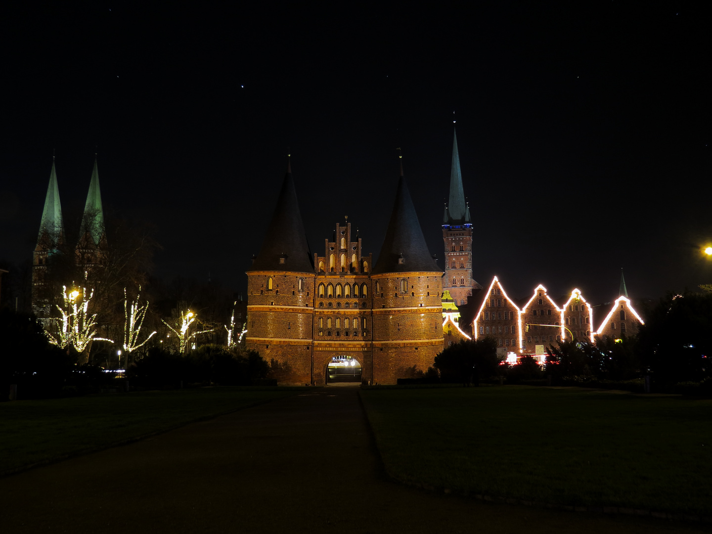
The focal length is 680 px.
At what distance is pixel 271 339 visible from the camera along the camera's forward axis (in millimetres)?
65812

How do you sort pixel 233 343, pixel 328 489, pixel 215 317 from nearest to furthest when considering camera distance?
pixel 328 489 → pixel 233 343 → pixel 215 317

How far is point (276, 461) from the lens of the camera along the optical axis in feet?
35.8

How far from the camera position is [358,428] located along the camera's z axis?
52.1ft

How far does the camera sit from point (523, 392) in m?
31.5

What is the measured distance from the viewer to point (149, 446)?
12.7m

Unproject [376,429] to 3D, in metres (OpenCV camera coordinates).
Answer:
(0.44, 3.48, 14.66)

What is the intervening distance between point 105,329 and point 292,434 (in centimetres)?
4173

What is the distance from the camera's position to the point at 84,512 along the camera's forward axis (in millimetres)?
7582

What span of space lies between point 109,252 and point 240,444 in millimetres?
35090

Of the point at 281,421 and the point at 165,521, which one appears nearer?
the point at 165,521

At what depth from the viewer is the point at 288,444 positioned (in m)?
12.9

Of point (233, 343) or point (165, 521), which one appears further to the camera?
point (233, 343)

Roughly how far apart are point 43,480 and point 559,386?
115 ft

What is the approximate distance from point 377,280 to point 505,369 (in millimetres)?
19965

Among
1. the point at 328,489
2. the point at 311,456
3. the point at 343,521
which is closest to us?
the point at 343,521

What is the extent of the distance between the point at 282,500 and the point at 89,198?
6221 cm

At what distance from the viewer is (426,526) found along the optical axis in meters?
6.93

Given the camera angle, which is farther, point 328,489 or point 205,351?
point 205,351

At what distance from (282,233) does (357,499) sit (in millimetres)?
61483

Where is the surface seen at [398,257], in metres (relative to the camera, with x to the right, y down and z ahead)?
(4.28, -0.98, 69.25)

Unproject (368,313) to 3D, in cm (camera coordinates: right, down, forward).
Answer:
(130, 483, 7062)

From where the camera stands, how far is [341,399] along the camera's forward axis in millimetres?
31094
